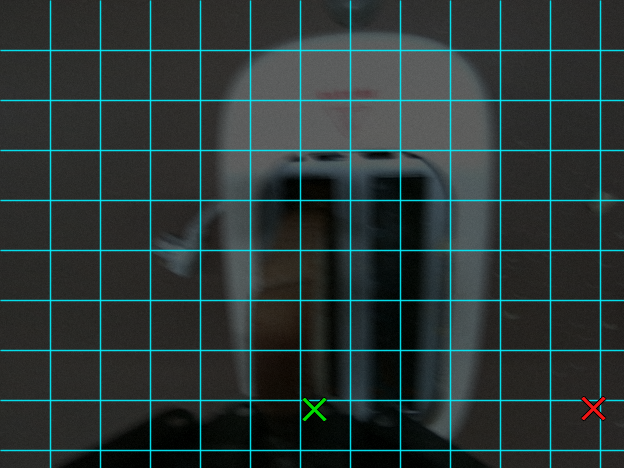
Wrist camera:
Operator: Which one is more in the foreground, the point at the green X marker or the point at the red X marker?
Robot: point at the green X marker
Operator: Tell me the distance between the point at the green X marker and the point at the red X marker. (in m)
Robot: 0.385
